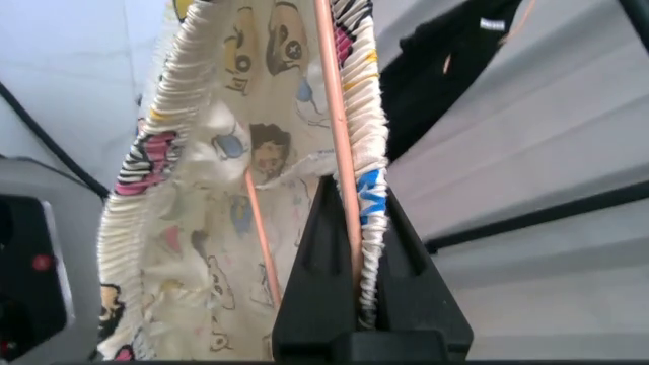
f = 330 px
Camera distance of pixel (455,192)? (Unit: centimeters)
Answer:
around 125.2 cm
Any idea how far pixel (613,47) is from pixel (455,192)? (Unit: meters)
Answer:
around 0.621 m
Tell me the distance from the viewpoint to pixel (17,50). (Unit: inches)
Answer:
around 37.2 in
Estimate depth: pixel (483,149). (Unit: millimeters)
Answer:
around 1179 mm
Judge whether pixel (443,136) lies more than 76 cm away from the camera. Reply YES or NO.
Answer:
YES
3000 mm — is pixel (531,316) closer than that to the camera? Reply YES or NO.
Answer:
YES
